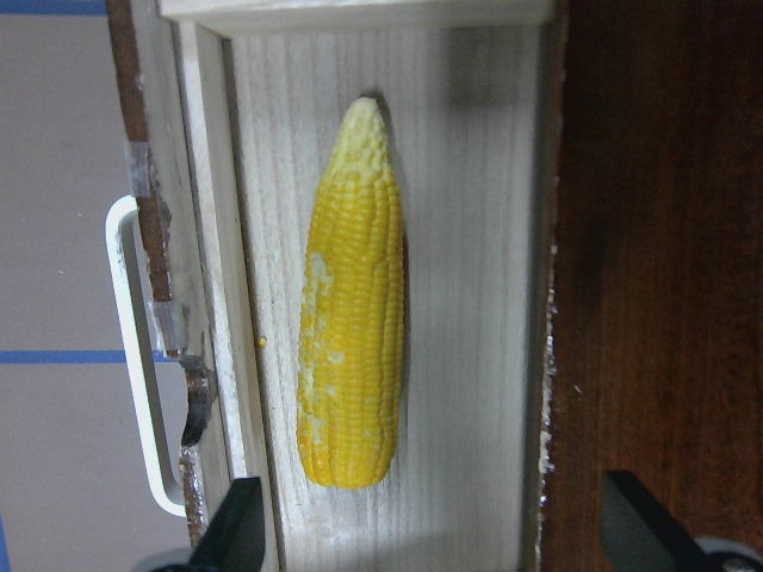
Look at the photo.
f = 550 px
jaw alignment to the white handle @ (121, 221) ... Left: 13.3 cm / up: 7.7 cm.
the white handle depth along approach from the jaw tips ... 10.0 cm.
